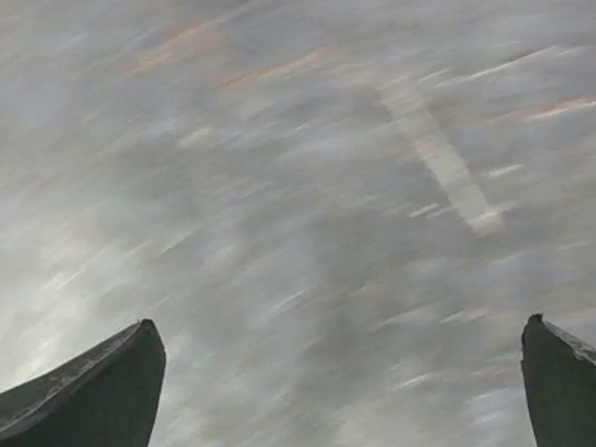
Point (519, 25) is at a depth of 251 millimeters.
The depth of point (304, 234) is 247 millimeters.
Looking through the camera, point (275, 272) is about 246 millimeters away.
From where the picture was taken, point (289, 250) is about 246 millimeters away.
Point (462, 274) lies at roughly 246 millimeters from the camera.
